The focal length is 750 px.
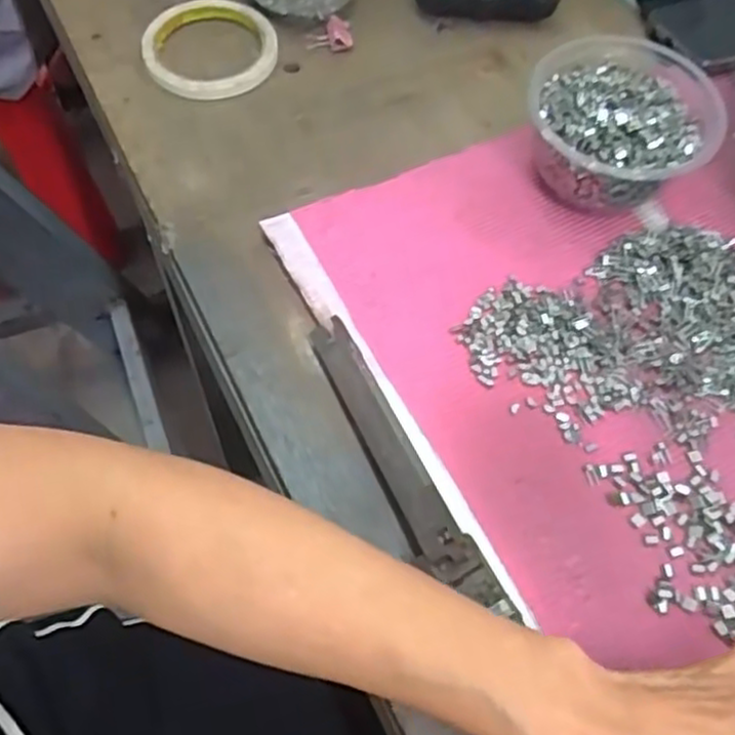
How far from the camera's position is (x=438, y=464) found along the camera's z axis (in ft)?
1.29

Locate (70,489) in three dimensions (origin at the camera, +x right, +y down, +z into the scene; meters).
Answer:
(-0.114, 0.047, 0.286)

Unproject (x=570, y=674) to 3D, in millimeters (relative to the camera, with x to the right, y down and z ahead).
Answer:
(79, 120, 296)

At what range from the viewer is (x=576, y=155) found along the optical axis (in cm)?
44.3

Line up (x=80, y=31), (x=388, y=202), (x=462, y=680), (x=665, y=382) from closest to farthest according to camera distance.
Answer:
(x=462, y=680) < (x=665, y=382) < (x=388, y=202) < (x=80, y=31)

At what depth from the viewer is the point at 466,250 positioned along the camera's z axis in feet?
1.51

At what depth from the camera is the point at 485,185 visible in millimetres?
482

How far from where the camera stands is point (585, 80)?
460 mm

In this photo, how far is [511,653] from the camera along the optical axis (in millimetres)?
298

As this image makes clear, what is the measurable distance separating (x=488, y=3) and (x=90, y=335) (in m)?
0.77

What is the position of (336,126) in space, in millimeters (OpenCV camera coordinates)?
(-21, -168, 518)

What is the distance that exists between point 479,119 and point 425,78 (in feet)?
0.21

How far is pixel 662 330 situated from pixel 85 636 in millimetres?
440

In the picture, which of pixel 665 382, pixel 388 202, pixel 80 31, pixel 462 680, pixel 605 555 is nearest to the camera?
pixel 462 680

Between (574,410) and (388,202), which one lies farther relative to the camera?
(388,202)

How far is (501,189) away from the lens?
48.2 centimetres

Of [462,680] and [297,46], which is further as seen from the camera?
[297,46]

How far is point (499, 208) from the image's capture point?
477 mm

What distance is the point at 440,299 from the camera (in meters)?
0.45

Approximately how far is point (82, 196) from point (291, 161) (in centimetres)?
83.5

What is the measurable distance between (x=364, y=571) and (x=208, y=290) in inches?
8.78

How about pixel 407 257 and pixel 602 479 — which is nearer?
pixel 602 479

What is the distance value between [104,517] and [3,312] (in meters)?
0.85
